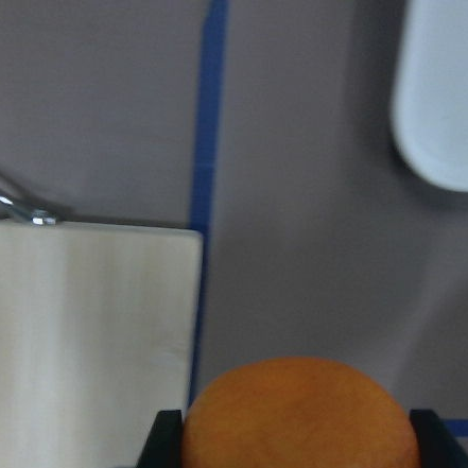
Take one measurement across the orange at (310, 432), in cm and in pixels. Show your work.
Real size ≈ 6.2 cm
Endpoints: (184, 432), (413, 432)
Size in the image = 413 - 184 = 229 px
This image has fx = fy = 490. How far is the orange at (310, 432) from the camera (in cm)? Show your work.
Depth = focal length × real size / size in the image = 490 × 6.2 / 229 = 13.3 cm
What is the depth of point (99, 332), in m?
0.21
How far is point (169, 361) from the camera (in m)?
0.21
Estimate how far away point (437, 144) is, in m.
0.20
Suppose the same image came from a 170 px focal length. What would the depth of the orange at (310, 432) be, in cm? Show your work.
Depth = focal length × real size / size in the image = 170 × 6.2 / 229 = 4.6 cm
